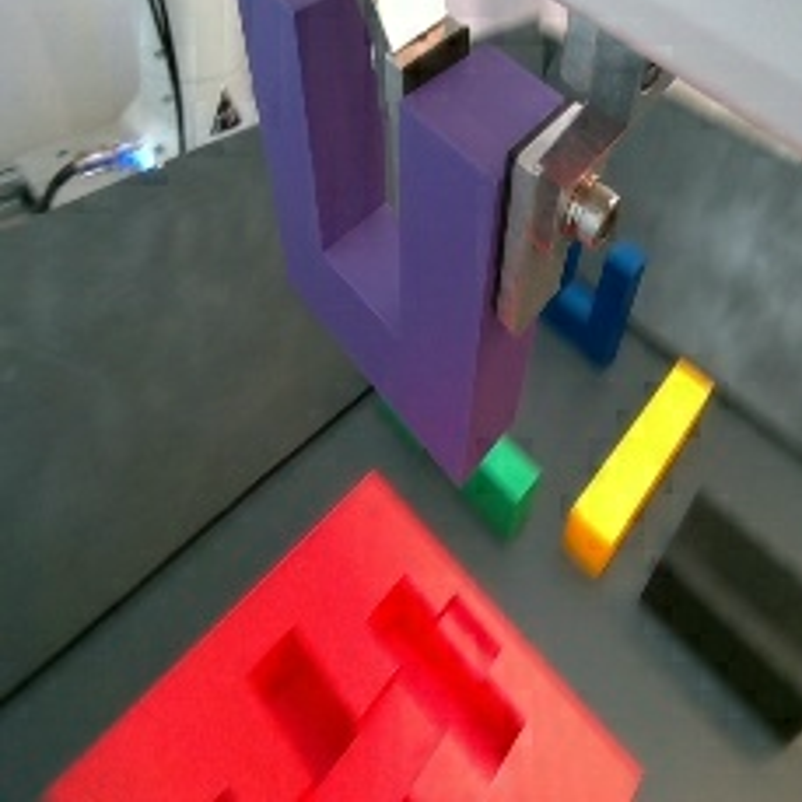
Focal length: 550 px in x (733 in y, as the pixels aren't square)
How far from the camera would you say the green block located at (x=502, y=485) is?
43.6cm

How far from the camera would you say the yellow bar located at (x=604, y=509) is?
44.0cm

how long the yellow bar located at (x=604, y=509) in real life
20.7cm

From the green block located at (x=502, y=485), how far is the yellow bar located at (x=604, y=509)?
8.4cm

